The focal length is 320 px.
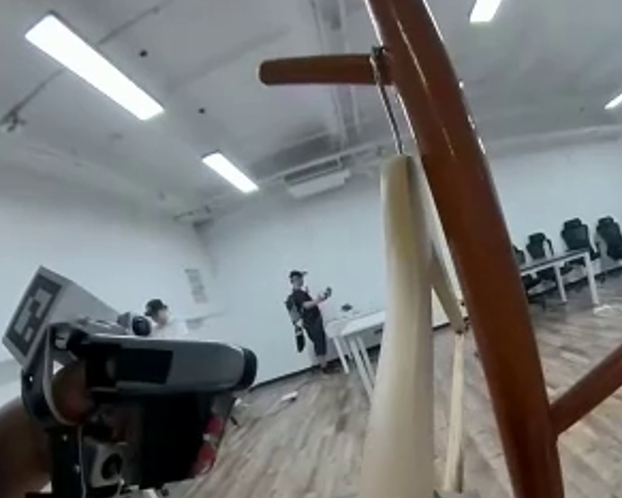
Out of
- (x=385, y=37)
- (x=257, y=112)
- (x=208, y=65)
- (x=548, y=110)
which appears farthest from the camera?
(x=548, y=110)

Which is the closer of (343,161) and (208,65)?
(208,65)

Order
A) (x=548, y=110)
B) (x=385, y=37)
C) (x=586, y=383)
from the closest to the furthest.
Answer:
(x=586, y=383)
(x=385, y=37)
(x=548, y=110)

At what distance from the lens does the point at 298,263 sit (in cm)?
523.3

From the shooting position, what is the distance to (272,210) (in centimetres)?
545.1

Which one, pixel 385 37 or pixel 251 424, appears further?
pixel 251 424

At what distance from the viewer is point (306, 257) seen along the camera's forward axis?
5.218 meters

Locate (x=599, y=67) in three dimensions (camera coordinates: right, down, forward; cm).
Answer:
(415.6, -322.6, 365.5)

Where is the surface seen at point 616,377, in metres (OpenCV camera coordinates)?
(0.150, 0.058, 0.104)

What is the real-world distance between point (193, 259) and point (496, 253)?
543.1cm

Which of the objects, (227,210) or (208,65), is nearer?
(208,65)

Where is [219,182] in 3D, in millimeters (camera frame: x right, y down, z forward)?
(-1354, -981, 5009)

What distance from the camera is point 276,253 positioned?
17.505ft

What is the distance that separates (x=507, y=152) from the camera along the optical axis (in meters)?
4.781

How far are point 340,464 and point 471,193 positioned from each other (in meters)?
2.192

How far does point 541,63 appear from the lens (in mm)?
3687

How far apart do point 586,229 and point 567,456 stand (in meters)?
4.823

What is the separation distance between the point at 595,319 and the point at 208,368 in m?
3.787

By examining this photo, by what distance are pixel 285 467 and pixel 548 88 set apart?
6.329m

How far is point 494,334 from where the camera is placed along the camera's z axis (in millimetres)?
134

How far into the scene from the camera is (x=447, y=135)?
0.147 metres

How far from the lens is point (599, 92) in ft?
14.029

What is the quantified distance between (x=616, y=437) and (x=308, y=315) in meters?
3.747
